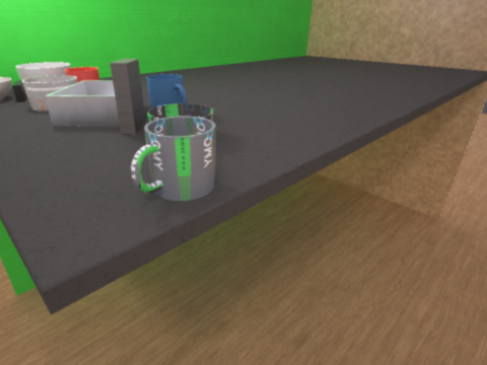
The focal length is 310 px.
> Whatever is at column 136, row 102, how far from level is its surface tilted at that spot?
89 deg
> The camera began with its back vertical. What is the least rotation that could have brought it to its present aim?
27 deg
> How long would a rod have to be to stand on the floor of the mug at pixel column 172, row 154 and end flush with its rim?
7.5 cm
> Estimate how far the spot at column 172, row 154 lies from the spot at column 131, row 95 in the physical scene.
27.2 cm
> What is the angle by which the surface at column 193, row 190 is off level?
86 deg
